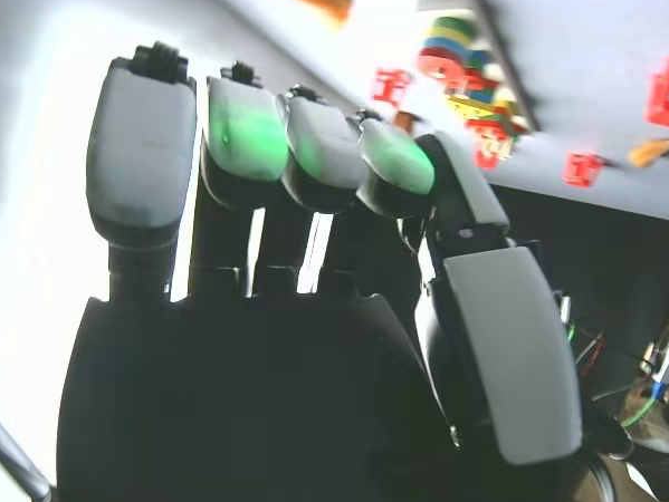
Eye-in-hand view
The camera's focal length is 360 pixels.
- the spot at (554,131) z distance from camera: 46.1 centimetres
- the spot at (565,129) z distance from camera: 44.8 centimetres
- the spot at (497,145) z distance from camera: 47.0 centimetres
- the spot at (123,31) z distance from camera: 39.4 centimetres
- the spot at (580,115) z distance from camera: 40.1 centimetres
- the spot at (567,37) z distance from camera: 29.1 centimetres
